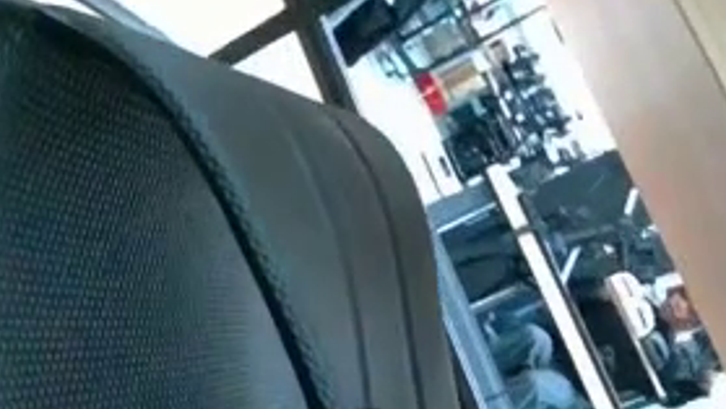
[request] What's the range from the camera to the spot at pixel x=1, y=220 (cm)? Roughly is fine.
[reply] 11 cm
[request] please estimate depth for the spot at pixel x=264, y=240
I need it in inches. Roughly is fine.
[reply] 4 in
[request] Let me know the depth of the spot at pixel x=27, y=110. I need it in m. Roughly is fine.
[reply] 0.11 m
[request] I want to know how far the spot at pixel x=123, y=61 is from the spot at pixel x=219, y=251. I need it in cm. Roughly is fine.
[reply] 4 cm
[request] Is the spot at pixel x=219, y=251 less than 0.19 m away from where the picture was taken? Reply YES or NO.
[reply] YES
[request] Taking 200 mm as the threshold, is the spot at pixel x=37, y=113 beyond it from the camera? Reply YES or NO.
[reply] NO
